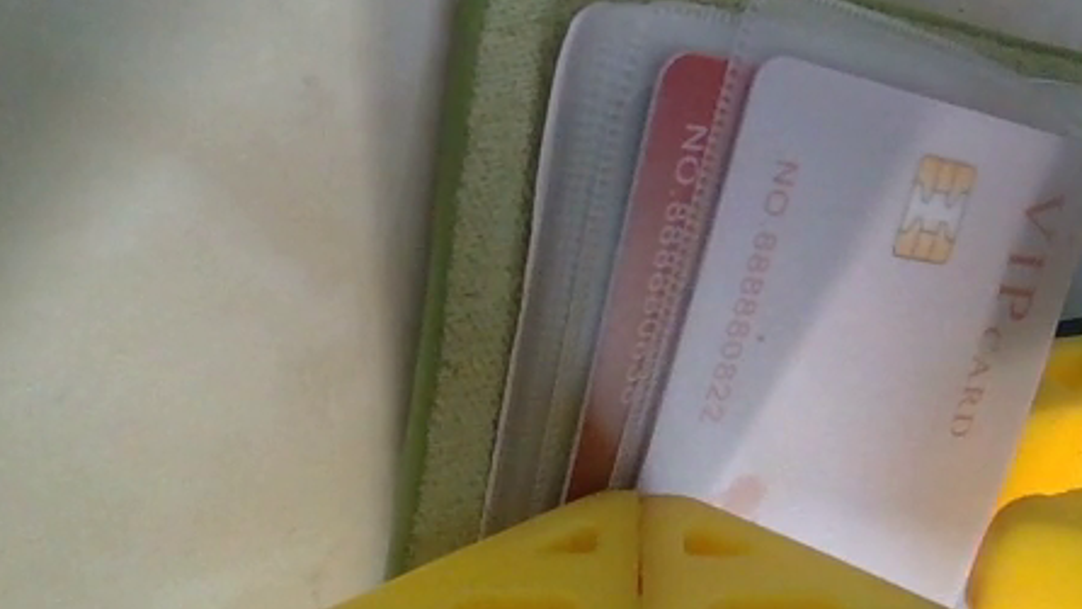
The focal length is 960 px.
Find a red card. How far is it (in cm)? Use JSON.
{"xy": [639, 306], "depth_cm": 8.8}
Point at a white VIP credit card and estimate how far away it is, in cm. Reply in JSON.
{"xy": [898, 234], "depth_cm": 10.2}
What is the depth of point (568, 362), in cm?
8.7
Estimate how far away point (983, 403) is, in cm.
11.5
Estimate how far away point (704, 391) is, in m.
0.094
